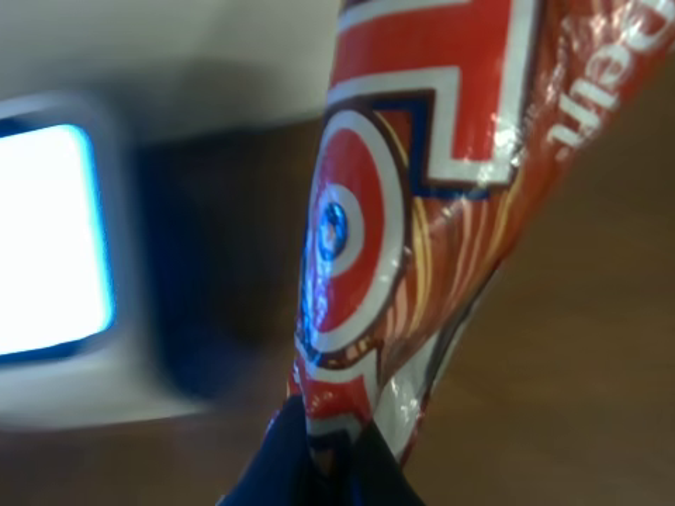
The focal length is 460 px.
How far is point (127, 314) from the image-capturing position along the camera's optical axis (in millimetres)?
156

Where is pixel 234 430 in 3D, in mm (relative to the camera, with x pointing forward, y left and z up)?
(199, 46, -78)

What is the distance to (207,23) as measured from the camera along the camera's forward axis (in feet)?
0.592

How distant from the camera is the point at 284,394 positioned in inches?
7.85

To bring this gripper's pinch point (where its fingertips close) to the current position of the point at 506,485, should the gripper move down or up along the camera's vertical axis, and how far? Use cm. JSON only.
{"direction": "down", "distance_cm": 5.4}

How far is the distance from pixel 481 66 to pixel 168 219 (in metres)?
0.205

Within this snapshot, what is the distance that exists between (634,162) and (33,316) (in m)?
0.246

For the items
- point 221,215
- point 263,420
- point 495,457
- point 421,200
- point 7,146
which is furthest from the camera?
point 221,215

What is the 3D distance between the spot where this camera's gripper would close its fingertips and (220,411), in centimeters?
12.4

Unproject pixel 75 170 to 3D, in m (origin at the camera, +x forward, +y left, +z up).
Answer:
(0.152, 0.089, 0.028)

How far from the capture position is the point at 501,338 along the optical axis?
7.43 inches

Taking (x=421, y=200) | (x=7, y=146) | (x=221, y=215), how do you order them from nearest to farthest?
(x=421, y=200) < (x=7, y=146) < (x=221, y=215)

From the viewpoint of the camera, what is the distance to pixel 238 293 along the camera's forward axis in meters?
0.217

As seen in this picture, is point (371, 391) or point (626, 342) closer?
point (371, 391)

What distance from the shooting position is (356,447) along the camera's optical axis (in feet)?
0.232

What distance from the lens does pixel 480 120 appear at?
63 millimetres

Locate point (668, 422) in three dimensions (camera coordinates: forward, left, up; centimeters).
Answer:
(17.0, -12.1, -6.2)

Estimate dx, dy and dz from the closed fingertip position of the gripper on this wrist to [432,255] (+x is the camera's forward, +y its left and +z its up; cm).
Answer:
(-2.9, -1.7, 3.4)

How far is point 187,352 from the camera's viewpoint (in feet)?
0.701

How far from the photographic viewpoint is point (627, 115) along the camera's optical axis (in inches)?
8.02

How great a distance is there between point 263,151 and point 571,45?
7.47 inches

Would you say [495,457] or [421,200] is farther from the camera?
[495,457]

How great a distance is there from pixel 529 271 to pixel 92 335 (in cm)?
17.1

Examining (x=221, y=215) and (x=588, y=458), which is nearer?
(x=588, y=458)

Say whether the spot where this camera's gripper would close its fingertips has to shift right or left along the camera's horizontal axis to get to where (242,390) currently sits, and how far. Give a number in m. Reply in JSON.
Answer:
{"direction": "left", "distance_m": 0.039}

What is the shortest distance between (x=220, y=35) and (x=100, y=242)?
9.9cm

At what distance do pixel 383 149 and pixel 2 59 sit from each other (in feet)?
0.659
